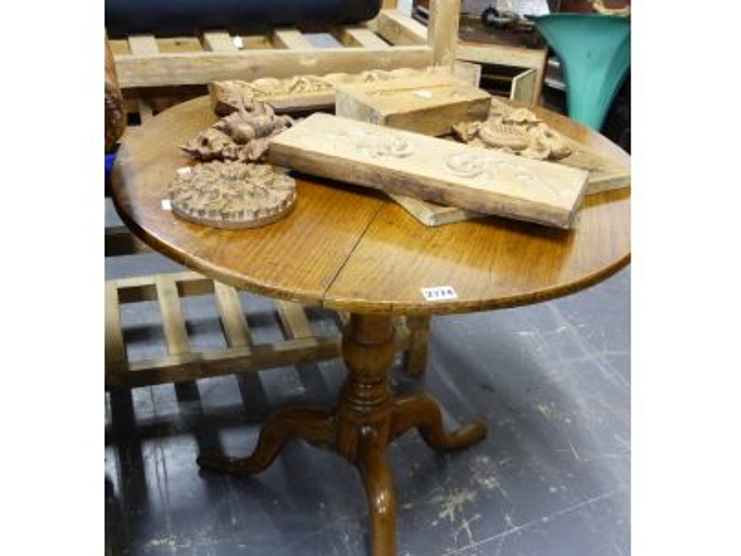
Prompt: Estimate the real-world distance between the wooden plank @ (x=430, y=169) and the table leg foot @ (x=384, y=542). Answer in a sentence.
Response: I'd say 2 ft.

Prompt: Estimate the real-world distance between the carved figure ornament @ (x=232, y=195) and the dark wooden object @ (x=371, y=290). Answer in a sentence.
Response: I'd say 1 ft.

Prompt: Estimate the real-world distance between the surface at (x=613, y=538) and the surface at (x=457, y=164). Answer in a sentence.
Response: I'd say 3 ft.

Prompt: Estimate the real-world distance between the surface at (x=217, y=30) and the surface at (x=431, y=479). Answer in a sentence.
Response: I'd say 4 ft.

